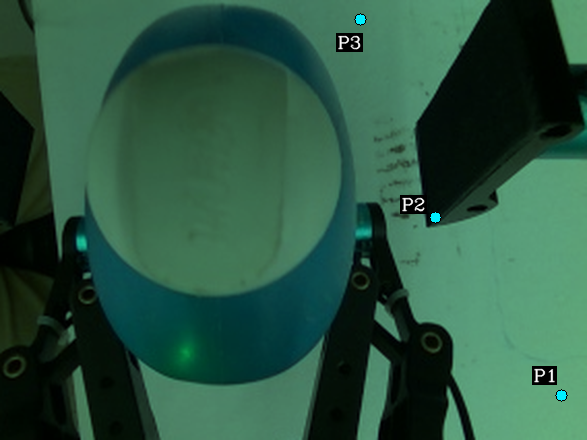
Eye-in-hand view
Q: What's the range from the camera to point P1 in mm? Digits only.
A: 326
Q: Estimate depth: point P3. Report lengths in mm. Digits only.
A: 311
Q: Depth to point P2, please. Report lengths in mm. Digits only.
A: 99
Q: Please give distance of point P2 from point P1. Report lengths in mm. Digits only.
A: 303
